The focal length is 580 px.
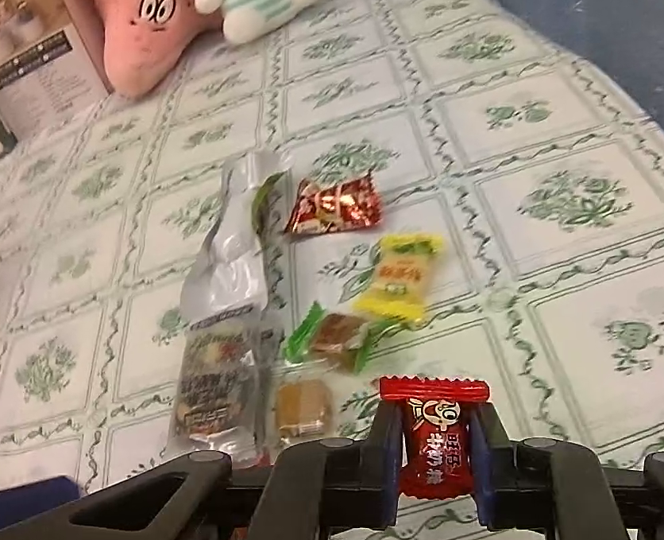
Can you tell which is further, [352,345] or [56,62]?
[56,62]

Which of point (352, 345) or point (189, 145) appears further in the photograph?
point (189, 145)

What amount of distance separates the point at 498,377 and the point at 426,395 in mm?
92

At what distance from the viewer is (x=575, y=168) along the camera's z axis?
28.0 centimetres

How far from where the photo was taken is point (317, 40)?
0.492 m

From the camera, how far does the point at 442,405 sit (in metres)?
0.133

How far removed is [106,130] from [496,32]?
350 millimetres

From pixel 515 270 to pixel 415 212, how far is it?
6.8cm

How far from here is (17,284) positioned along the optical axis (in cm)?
39.2

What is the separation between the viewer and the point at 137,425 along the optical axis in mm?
264

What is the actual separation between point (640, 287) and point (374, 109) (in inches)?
8.50

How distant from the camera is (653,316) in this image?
208mm

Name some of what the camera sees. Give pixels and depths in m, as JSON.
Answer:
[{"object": "green-wrapped candy", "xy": [337, 336], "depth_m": 0.240}, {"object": "carton", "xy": [31, 42], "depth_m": 0.536}, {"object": "long silver packet", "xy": [223, 313], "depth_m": 0.268}, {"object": "dark red wrapper", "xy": [333, 205], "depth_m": 0.304}, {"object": "pink plush", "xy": [147, 9], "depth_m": 0.534}, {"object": "yellow candy", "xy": [400, 278], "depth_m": 0.255}]

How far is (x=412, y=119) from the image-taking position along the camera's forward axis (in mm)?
357

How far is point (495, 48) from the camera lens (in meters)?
0.380

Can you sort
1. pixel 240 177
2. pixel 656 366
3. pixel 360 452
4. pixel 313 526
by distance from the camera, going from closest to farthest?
pixel 313 526
pixel 360 452
pixel 656 366
pixel 240 177

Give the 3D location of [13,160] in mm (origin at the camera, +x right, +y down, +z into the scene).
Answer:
(-348, -116, 570)

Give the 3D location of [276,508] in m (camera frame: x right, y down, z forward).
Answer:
(-0.008, 0.032, 0.076)
